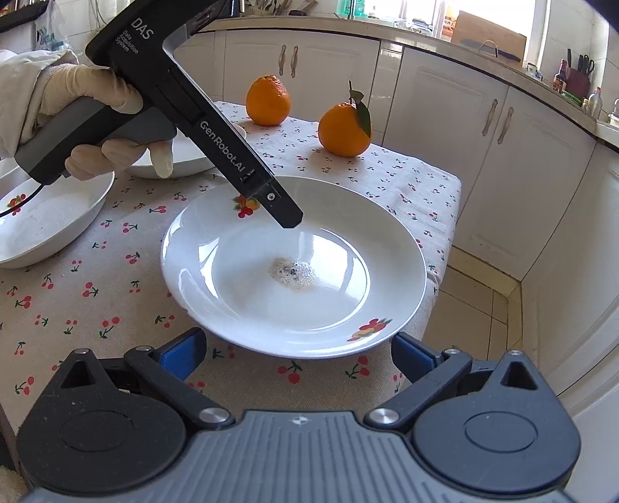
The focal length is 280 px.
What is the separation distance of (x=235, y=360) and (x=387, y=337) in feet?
0.283

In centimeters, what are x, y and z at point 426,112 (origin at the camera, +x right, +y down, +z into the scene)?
(44.7, -53.9, 84.3)

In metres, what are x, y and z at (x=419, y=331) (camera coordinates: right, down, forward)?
(0.087, 0.047, 0.193)

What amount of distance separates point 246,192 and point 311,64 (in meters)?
1.101

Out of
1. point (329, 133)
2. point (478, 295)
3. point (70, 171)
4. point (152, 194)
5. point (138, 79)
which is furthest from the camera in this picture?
point (478, 295)

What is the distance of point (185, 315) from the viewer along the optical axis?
0.577 ft

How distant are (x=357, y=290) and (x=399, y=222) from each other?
58 mm

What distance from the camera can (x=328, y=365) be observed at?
6.40 inches

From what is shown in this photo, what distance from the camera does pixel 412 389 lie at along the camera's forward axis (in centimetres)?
6.8

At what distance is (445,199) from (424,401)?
0.361 meters

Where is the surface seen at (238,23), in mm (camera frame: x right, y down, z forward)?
(-275, -1081, 924)

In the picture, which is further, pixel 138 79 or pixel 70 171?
pixel 70 171

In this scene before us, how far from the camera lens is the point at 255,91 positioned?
43.2 cm

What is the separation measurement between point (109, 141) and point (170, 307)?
0.118 meters

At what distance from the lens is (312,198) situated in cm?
24.5

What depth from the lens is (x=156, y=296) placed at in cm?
18.2

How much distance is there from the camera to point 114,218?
23.9 cm

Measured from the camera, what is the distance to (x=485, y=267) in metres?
1.026

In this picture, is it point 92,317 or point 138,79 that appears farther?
point 92,317

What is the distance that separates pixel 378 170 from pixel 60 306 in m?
0.408

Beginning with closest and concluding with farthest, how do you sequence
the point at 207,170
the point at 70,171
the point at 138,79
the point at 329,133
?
the point at 138,79, the point at 70,171, the point at 207,170, the point at 329,133

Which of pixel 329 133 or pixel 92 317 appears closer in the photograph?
pixel 92 317

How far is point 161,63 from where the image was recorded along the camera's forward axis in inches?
4.23
